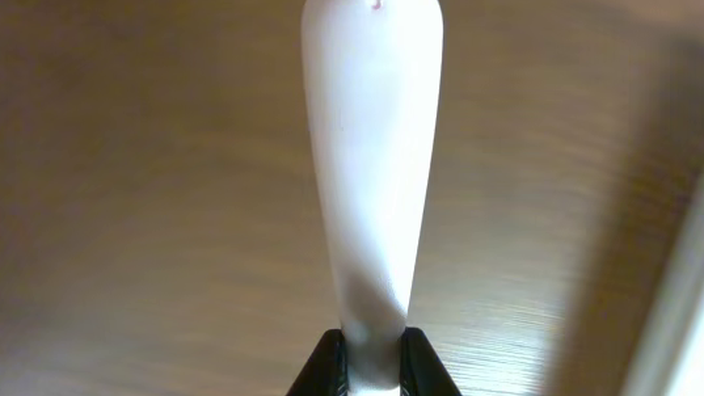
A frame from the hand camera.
Q1. What's the z-distance of pixel (215,217) from the camera? Give it in m. Reply in plain English.
A1. 0.206 m or so.

Q2. What's the camera depth reading for pixel (698,41)? Give it in m. Reply in plain English.
A2. It's roughly 0.230 m from the lens.

Q3. Between pixel (378,20) and pixel (154,297), which is nearer the lens? Reply in plain English.
A3. Pixel (378,20).

Q4. Report the depth value at pixel (454,352). Give it in m. Reply in plain English.
A4. I'd say 0.244 m.

Q5. Tell me the distance from the viewpoint to pixel (164,83). Give it in m. Reply in plain English.
A5. About 0.192 m from the camera.

Q6. Depth reading at pixel (176,272)? Give it in m. Reply in plain English.
A6. The camera is 0.209 m from pixel (176,272).

